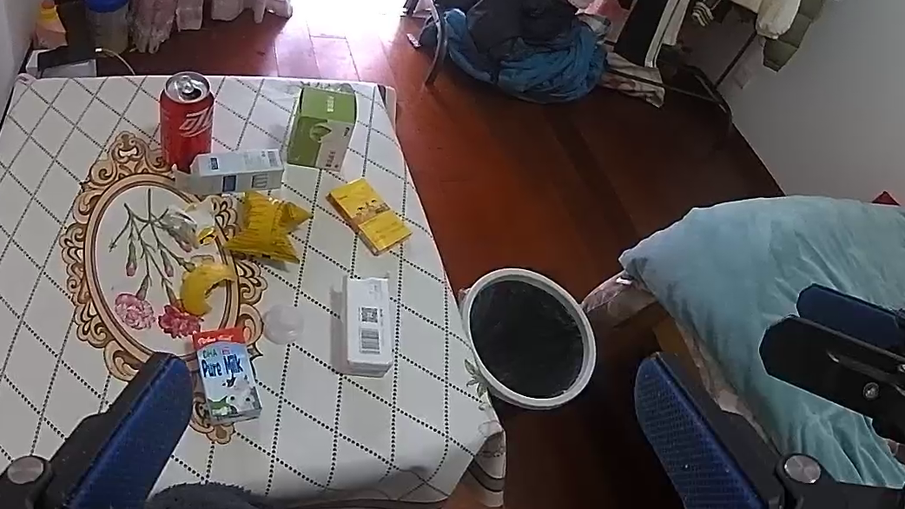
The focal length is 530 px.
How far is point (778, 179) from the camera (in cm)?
187.8
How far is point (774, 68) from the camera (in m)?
1.541
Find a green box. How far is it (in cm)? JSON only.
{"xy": [320, 128], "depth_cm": 62.5}
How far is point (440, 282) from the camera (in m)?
0.622
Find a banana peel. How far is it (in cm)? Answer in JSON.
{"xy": [203, 287], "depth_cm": 49.6}
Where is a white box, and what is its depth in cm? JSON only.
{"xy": [366, 324], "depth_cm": 52.3}
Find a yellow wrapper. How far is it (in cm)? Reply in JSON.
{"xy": [264, 224], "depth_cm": 53.5}
